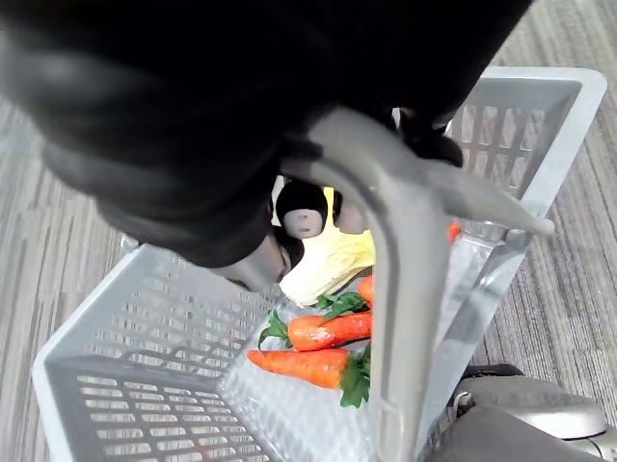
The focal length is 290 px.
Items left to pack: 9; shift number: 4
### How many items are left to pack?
9 items

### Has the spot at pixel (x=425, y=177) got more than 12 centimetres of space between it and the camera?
nope

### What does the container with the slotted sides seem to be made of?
It seems to be made of plastic.

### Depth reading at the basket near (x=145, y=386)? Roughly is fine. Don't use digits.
thirty centimetres

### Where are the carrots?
In the grey basket

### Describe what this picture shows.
A black and grey robot hand is over a grey basket holding carrots and a pale yellow leafy vegetable, with a striped grey floor around it.

